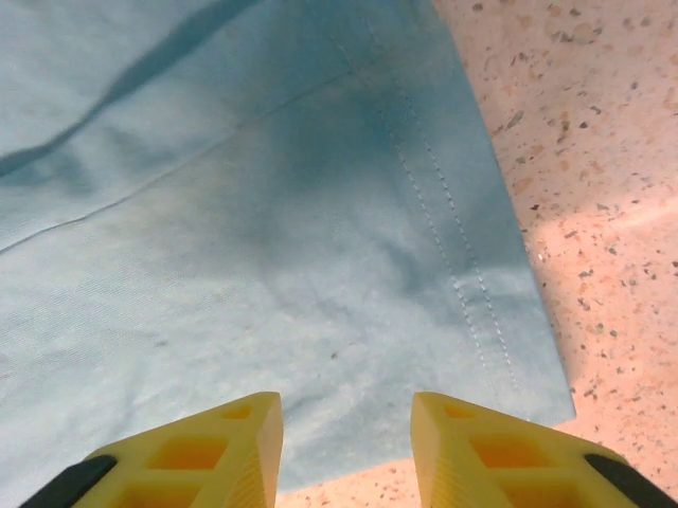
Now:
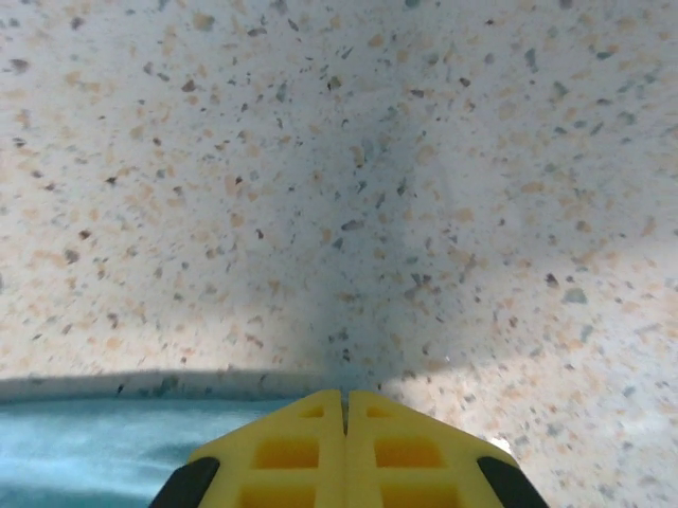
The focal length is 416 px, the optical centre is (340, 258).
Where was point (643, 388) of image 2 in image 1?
out of view
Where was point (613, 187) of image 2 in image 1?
out of view
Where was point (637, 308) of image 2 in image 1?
out of view
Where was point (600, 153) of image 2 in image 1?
out of view
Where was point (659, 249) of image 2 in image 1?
out of view
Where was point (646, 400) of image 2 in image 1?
out of view
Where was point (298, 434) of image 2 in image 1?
on the gripper
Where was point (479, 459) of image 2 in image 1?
on the gripper
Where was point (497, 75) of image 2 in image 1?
out of view
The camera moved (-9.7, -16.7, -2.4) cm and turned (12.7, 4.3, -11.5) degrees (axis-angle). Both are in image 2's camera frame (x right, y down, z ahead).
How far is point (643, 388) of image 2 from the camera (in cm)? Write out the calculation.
In image 1: out of view, so can't triangulate
Estimated depth ≈ 10.1 cm
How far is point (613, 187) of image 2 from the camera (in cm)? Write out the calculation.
In image 1: out of view, so can't triangulate
Estimated depth ≈ 9.0 cm
